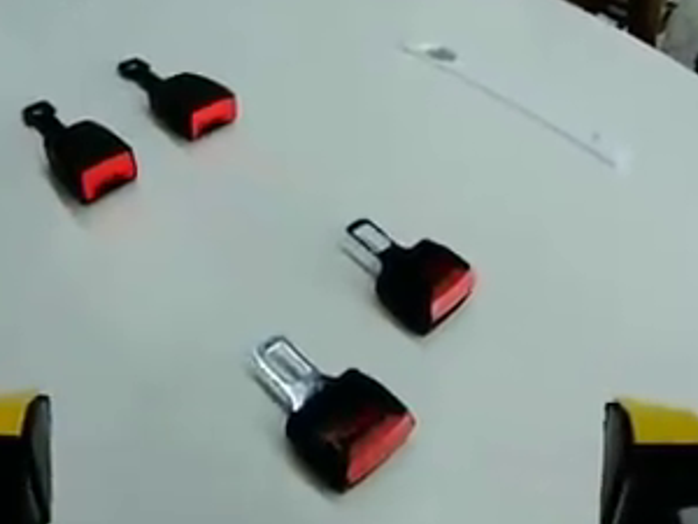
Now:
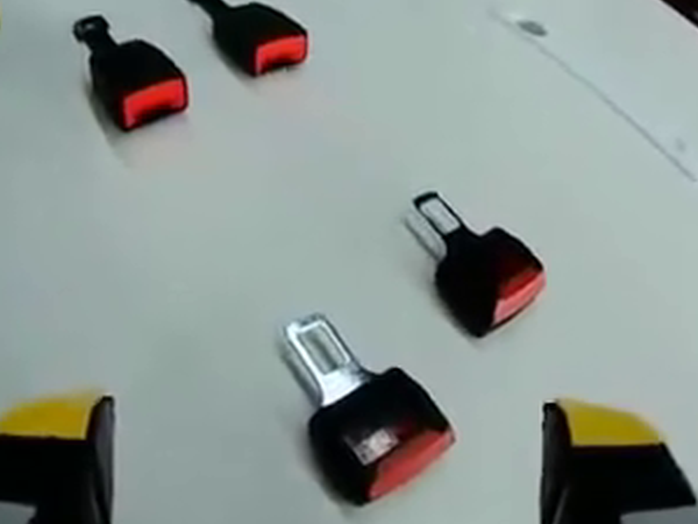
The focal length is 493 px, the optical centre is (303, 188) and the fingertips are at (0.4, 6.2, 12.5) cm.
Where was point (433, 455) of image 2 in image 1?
[399, 439]
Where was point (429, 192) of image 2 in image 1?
[360, 219]
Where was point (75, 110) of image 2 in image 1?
[37, 191]
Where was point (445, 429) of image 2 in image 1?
[405, 415]
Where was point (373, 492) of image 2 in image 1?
[351, 479]
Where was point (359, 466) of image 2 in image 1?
[336, 458]
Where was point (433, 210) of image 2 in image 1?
[366, 234]
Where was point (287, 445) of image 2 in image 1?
[266, 450]
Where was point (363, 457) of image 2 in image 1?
[338, 450]
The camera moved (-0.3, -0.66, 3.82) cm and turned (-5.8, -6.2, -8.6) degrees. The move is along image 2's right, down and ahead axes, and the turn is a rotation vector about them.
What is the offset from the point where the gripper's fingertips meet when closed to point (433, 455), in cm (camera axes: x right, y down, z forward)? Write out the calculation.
Match in image 1: (399, 439)
Lens distortion: too large to triangulate
Depth ≈ 17.5 cm
Right of the camera ≈ 5.3 cm
Down from the camera ≈ 10.9 cm
From the fingertips = (right, down, depth) - fingertips = (5.3, 10.9, 17.5) - (0.4, 6.2, 12.5) = (4.9, 4.7, 5.0) cm
If I closed now, would that point be between the fingertips? no
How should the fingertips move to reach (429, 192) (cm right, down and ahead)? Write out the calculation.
Match in image 1: (360, 219)
Lens distortion: too large to triangulate
Depth ≈ 28.3 cm
Right of the camera ≈ 7.4 cm
Down from the camera ≈ 0.2 cm
From the fingertips = (right, down, depth) - fingertips = (7.4, 0.2, 28.3) - (0.4, 6.2, 12.5) = (7.0, -6.0, 15.8) cm
If I closed now, would that point be between the fingertips? no
